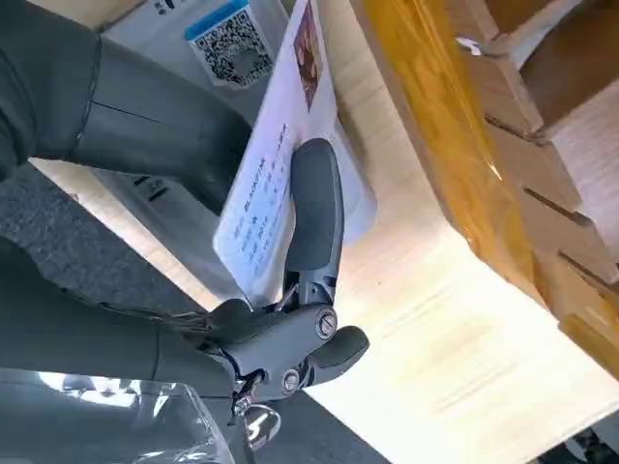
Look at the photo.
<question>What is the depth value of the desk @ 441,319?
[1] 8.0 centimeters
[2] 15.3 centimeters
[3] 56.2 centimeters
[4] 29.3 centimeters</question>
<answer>[4] 29.3 centimeters</answer>
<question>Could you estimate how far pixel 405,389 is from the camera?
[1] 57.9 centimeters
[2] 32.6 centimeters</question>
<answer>[2] 32.6 centimeters</answer>
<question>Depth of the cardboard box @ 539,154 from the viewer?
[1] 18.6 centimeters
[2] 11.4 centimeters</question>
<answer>[2] 11.4 centimeters</answer>
